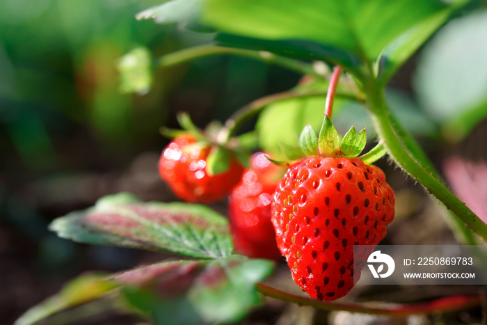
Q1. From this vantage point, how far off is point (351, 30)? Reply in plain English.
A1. The distance between the lens and point (351, 30) is 16.3 centimeters.

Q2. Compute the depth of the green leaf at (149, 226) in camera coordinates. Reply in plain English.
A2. The depth of the green leaf at (149, 226) is 18.2 centimeters.

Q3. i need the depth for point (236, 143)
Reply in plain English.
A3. Judging by eye, point (236, 143) is 22.3 centimeters from the camera.

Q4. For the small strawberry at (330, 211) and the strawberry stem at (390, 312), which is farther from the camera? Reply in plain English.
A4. In this photo, of the small strawberry at (330, 211) and the strawberry stem at (390, 312), the more distant one is the strawberry stem.

